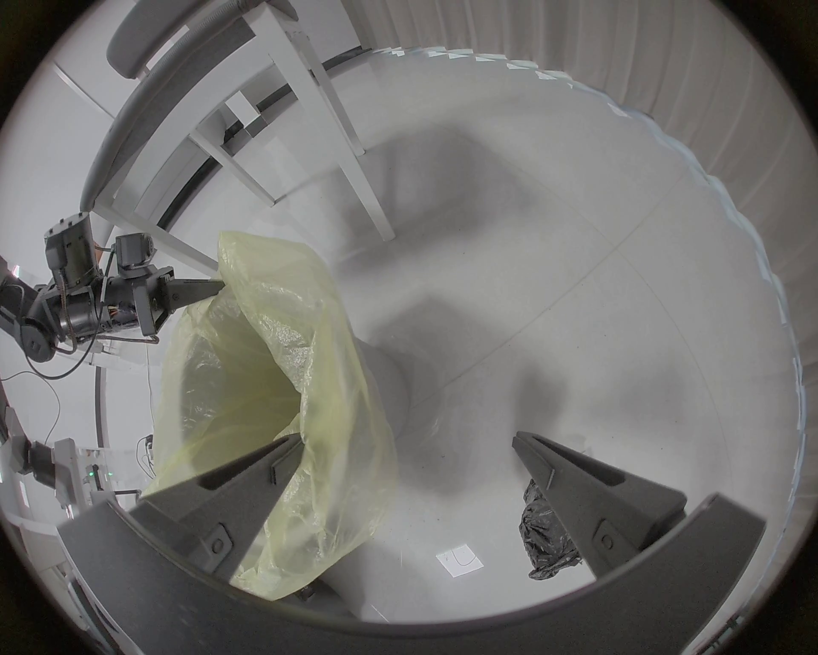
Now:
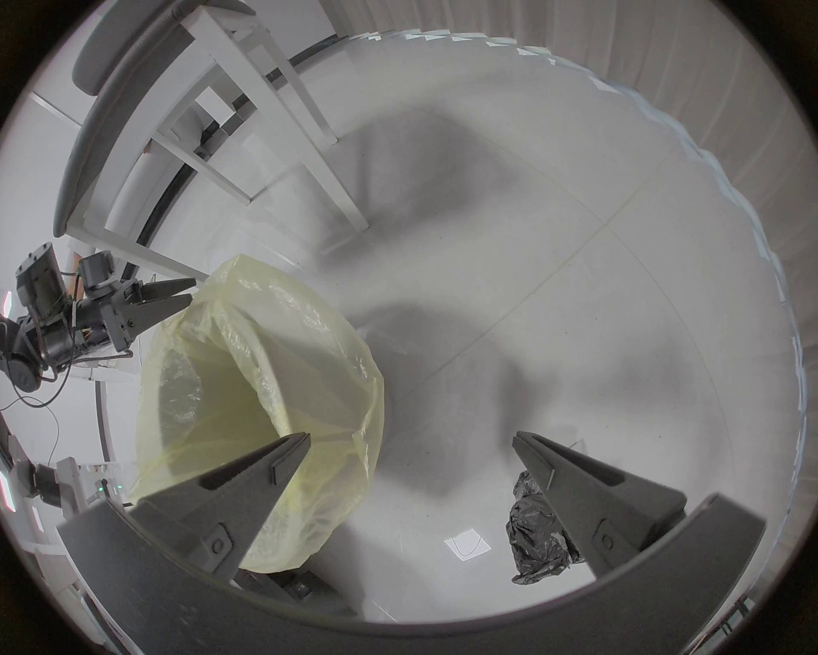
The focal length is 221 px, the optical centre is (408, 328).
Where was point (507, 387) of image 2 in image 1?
[521, 396]
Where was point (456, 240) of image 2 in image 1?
[478, 256]
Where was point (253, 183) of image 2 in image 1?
[277, 186]
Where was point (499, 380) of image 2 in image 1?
[514, 389]
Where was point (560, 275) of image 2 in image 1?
[573, 293]
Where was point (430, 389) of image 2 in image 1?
[448, 395]
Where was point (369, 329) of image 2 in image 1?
[391, 334]
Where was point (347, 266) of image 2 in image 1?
[372, 274]
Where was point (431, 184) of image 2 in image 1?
[455, 201]
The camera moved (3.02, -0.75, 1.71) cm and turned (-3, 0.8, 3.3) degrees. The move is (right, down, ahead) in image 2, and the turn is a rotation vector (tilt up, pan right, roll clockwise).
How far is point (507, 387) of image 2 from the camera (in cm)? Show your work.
Same point in image 1: (521, 396)
Lens distortion: too large to triangulate
Estimated depth ≈ 29.3 cm
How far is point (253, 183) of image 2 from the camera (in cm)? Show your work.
Same point in image 1: (277, 186)
Lens distortion: too large to triangulate
Estimated depth ≈ 58.3 cm
